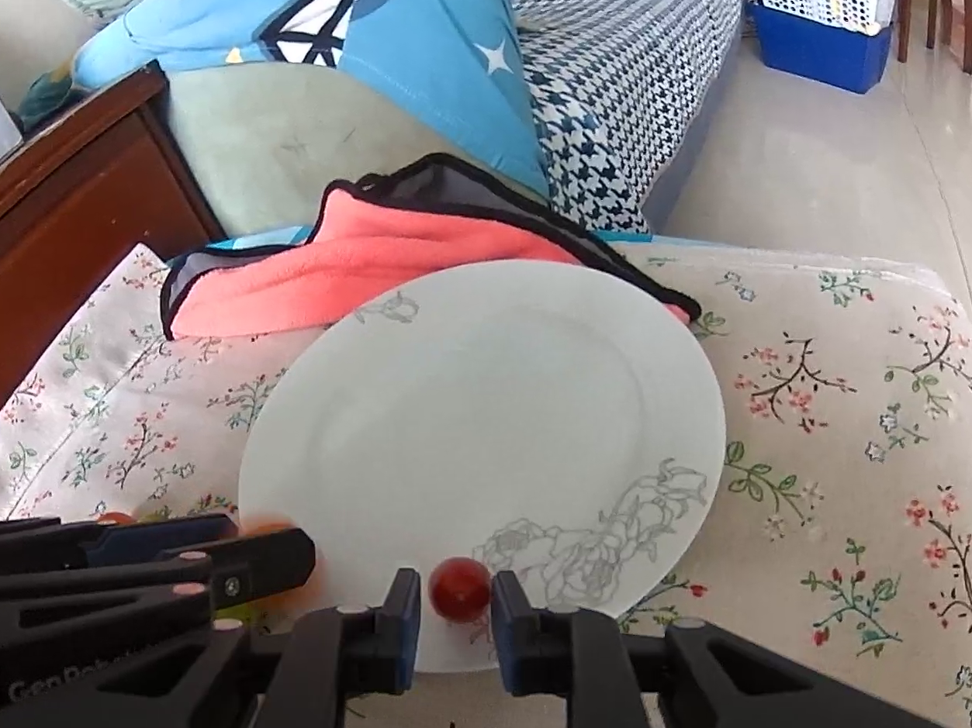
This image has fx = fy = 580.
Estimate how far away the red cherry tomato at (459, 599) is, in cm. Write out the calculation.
Actual size ~ 1.7 cm
Endpoints: (459, 557), (459, 622)
Size in pixels = 622 - 557 = 65 px
Depth = focal length * actual size / size in pixels = 580 * 1.7 / 65 = 15.2 cm
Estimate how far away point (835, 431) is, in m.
0.20
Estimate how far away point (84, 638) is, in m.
0.08
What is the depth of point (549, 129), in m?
0.35
